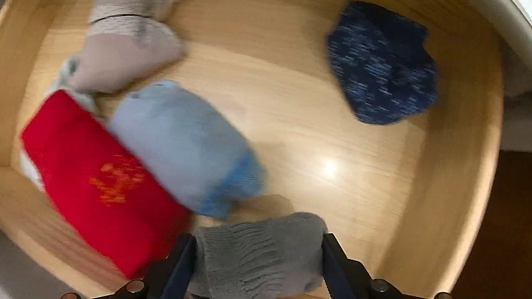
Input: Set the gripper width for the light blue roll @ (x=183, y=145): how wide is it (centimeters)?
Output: 5.2 cm
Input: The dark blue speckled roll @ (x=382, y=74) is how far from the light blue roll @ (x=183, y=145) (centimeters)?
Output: 12.4 cm
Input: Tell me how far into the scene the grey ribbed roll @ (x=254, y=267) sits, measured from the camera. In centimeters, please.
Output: 9.8 cm
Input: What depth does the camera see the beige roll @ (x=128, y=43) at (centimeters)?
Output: 12.3 cm
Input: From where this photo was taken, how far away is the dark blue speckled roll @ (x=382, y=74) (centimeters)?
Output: 12.6 cm
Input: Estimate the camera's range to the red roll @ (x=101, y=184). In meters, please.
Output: 0.110 m
